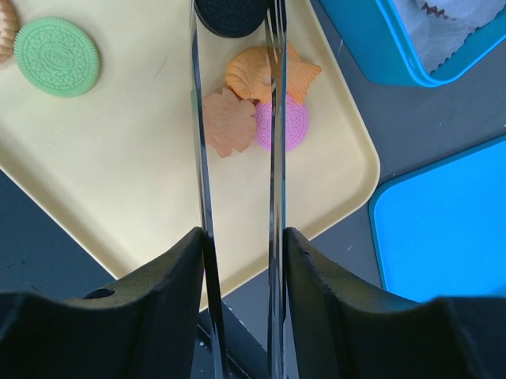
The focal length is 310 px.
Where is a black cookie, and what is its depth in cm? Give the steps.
Pixel: (231, 19)
Endpoints: (200, 18), (263, 18)
Span in pixels = 263 - 200 = 63 px
True span ≈ 3.8 cm
Distance from the camera = focal length * true span / span in pixels = 310 * 3.8 / 63 = 18.7 cm
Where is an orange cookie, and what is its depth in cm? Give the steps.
Pixel: (229, 114)
Endpoints: (227, 88), (232, 149)
Span in pixels = sqrt((232 - 227)^2 + (149 - 88)^2) = 61 px
True span ≈ 4.0 cm
Distance from the camera = focal length * true span / span in pixels = 310 * 4.0 / 61 = 20.3 cm
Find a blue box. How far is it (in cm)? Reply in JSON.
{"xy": [369, 25], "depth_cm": 18.5}
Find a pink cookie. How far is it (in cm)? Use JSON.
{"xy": [296, 114], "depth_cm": 22.3}
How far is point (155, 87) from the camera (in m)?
0.205
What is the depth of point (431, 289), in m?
0.323
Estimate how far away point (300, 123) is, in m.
0.226
